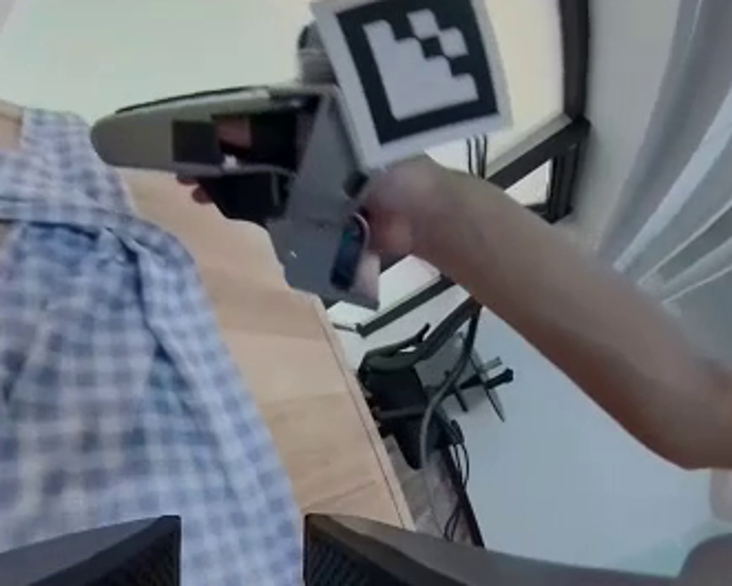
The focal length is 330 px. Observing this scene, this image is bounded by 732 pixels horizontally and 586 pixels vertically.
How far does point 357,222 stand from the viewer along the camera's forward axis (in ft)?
0.611

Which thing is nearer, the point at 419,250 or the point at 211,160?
the point at 211,160

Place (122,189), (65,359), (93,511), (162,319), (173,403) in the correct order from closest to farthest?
(93,511) < (65,359) < (173,403) < (162,319) < (122,189)

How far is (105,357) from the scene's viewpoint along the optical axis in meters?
0.159

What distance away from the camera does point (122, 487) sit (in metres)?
0.128

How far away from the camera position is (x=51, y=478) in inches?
3.75

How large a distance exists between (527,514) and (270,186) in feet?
11.705

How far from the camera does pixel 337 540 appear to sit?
73mm

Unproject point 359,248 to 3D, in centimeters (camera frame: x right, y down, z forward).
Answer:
(-0.3, -2.5, 19.5)

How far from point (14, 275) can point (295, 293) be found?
0.358 m

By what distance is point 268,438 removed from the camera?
25.0cm

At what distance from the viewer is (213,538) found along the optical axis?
152 mm

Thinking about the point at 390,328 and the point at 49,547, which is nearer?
the point at 49,547

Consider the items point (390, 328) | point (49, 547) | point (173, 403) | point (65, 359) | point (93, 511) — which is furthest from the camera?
point (390, 328)

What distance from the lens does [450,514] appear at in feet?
8.846

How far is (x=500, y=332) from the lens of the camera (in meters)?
2.890

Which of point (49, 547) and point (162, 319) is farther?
point (162, 319)

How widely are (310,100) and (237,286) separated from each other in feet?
0.871

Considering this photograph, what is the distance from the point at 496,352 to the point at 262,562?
2969 millimetres

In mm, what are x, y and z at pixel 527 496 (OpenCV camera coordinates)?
(1552, 1691, 2720)

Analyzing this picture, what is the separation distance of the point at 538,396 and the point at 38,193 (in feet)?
10.607

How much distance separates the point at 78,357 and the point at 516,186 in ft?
7.558

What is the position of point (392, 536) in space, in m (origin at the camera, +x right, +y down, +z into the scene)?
(0.010, 0.058, 0.072)
